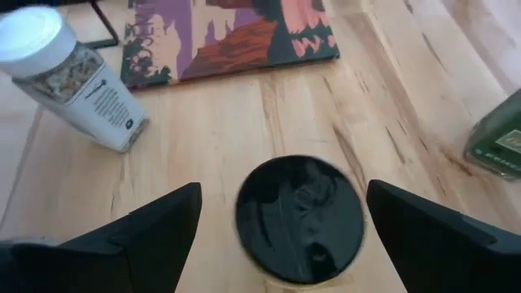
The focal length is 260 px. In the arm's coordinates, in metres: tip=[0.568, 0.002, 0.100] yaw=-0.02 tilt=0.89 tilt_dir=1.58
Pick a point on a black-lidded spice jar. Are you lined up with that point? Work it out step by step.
Black-lidded spice jar: pixel (300, 219)
Going straight down, the gripper lands at: (287, 195)
Gap right in the picture ≈ 0.003 m
Gap up in the picture ≈ -0.014 m
Picture right, in the arm's axes = (cos(yaw), sin(yaw)) = (cos(-0.02), sin(-0.02)) = (1.000, -0.020)
Picture up, in the arm's axes = (-sin(yaw), cos(yaw)) = (0.020, 1.000)
Move = gap right · picture right + gap up · picture up = 0.003 · (1.000, -0.020) + (-0.014) · (0.020, 1.000) = (0.003, -0.014) m
Target = tip + move = (0.568, 0.002) + (0.003, -0.014) = (0.571, -0.012) m
Distance to move = √(0.003² + (-0.014)²) = 0.014 m
Lined up (within 0.02 m)? 0.014 < 0.02, so yes
